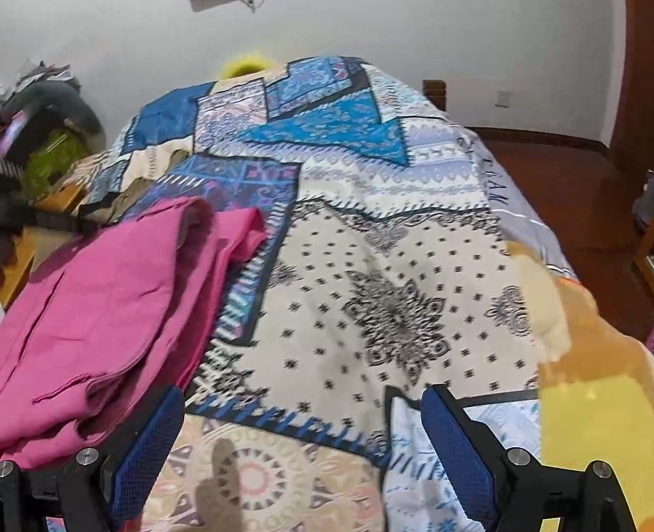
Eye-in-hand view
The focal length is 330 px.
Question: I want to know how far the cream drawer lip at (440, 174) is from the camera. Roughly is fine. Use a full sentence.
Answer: This image doesn't seem to have a cream drawer lip in it.

Question: Tell me which of the bedspread at (391, 296) and the point at (301, 364) is more distant from the lens. Use a full sentence.
Answer: Ranking the bedspread at (391, 296) and the point at (301, 364) by depth, the farther comes out as the bedspread at (391, 296).

Question: From where this photo was taken, how far away is the point at (447, 214)? Roughly is fine. Use a full sentence.
Answer: The distance between the lens and the point at (447, 214) is 33 centimeters.

Question: is the point at (415, 198) behind the point at (554, 349) depth-wise
(yes/no)
Answer: yes

